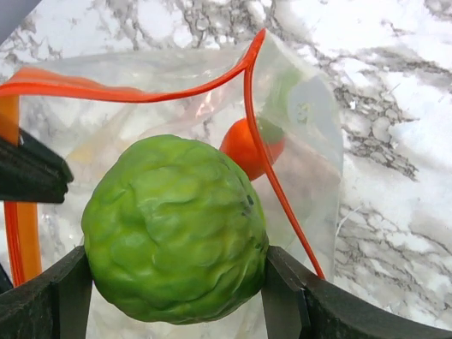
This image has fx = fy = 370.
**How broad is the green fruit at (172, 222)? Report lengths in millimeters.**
Maybe 63 millimeters.

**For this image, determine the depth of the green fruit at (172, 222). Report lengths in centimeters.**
The camera is 11.3 centimeters from the green fruit at (172, 222).

